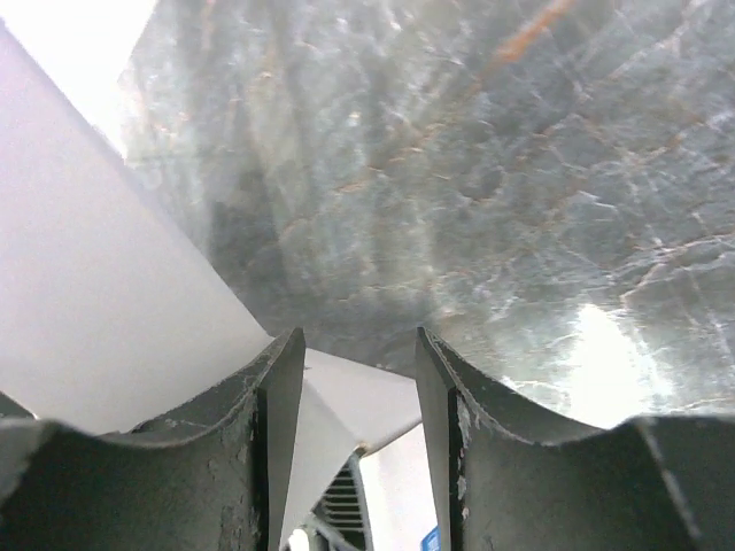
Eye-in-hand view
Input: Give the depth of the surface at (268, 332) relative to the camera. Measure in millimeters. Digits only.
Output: 342
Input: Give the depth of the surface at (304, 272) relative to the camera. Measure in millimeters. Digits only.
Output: 285
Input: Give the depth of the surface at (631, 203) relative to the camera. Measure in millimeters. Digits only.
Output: 139
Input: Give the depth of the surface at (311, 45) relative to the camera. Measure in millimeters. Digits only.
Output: 232
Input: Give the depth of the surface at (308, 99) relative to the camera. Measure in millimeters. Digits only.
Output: 244
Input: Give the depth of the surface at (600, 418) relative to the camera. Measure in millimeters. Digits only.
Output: 163
